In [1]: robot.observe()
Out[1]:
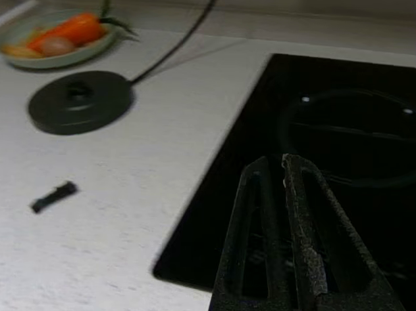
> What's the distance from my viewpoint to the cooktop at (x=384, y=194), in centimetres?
It's roughly 41.9 cm from the lens.
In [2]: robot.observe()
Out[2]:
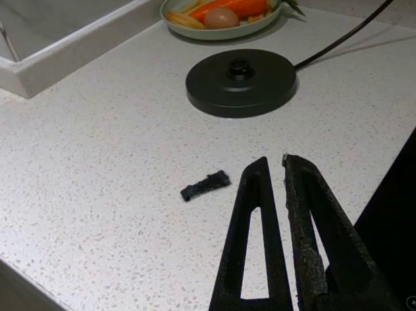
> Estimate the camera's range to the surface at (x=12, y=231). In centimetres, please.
It's 41.9 cm away.
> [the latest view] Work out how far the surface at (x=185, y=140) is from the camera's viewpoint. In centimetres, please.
That's 48.6 cm.
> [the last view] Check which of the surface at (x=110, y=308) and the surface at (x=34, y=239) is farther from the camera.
the surface at (x=34, y=239)
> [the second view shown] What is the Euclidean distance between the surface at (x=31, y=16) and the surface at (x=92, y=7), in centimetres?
I get 9.7 cm.
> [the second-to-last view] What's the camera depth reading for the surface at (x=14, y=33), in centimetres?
Maybe 77.8 cm.
